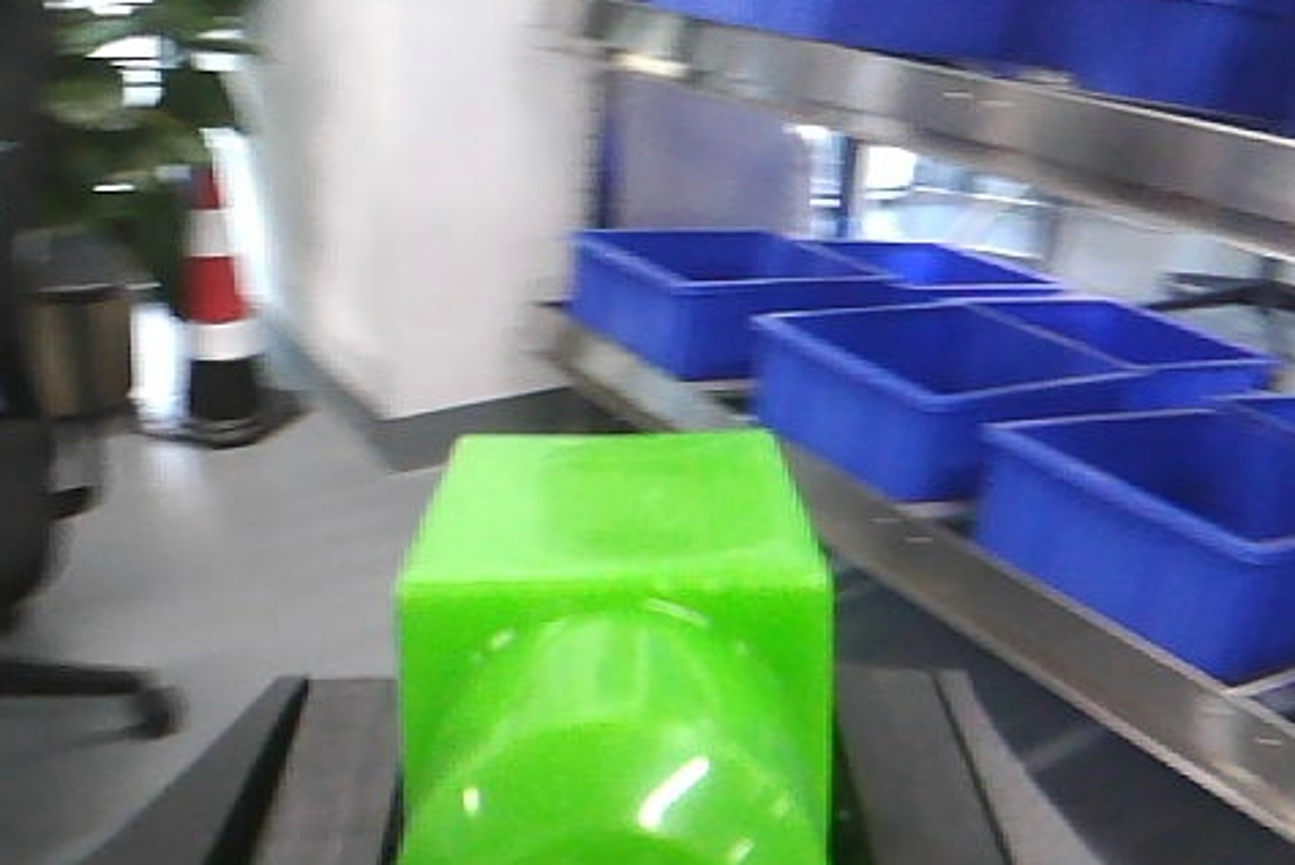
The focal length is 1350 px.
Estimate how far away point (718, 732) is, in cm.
8.3
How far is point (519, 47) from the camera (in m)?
2.40
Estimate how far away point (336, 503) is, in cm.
255.9
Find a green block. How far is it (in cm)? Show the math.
Pixel: (612, 688)
Opposite edges: (402, 762), (832, 762)
Apparent size = 832 - 402 = 430 px
True size: about 2.9 cm
Depth = focal length * true size / apparent size = 1350 * 2.9 / 430 = 9.1 cm
